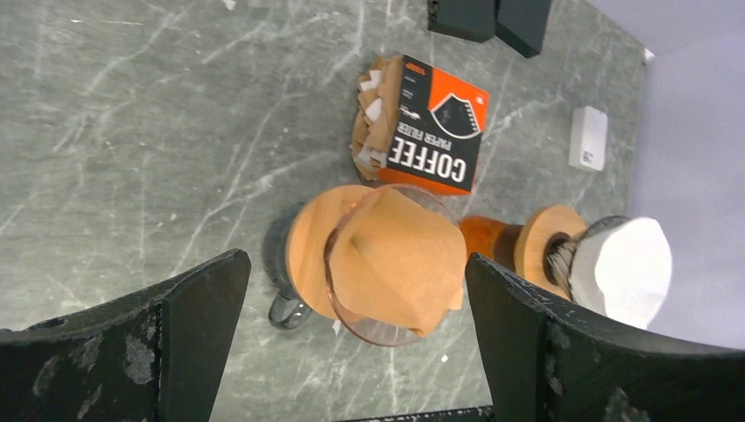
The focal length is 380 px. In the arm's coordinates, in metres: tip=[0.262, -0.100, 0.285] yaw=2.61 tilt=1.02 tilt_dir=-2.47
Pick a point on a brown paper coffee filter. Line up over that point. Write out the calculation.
Brown paper coffee filter: pixel (409, 270)
Going straight down, the gripper lands at: (229, 237)
Error right in the picture ≈ 0.106 m
Error up in the picture ≈ -0.021 m
Picture right, in the arm's axes = (cos(yaw), sin(yaw)) = (cos(2.61), sin(2.61)) = (-0.862, 0.507)
Picture up, in the arm's axes = (-sin(yaw), cos(yaw)) = (-0.507, -0.862)
Move = error right · picture right + error up · picture up = 0.106 · (-0.862, 0.507) + (-0.021) · (-0.507, -0.862) = (-0.081, 0.072) m
Goal = tip + move = (0.262, -0.100) + (-0.081, 0.072) = (0.181, -0.028) m
Length of the move = √((-0.081)² + 0.072²) = 0.108 m
Lined up to begin with (within 0.02 m)? 0.108 ≥ 0.02, so no
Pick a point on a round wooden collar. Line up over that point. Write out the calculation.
Round wooden collar: pixel (316, 220)
Going straight down, the gripper lands at: (229, 237)
Error right in the picture ≈ 0.050 m
Error up in the picture ≈ 0.017 m
Picture right, in the arm's axes = (cos(yaw), sin(yaw)) = (cos(2.61), sin(2.61)) = (-0.862, 0.507)
Picture up, in the arm's axes = (-sin(yaw), cos(yaw)) = (-0.507, -0.862)
Move = error right · picture right + error up · picture up = 0.050 · (-0.862, 0.507) + 0.017 · (-0.507, -0.862) = (-0.052, 0.011) m
Goal = tip + move = (0.262, -0.100) + (-0.052, 0.011) = (0.210, -0.089) m
Length of the move = √((-0.052)² + 0.011²) = 0.053 m
Lined up to begin with (within 0.02 m)? 0.053 ≥ 0.02, so no
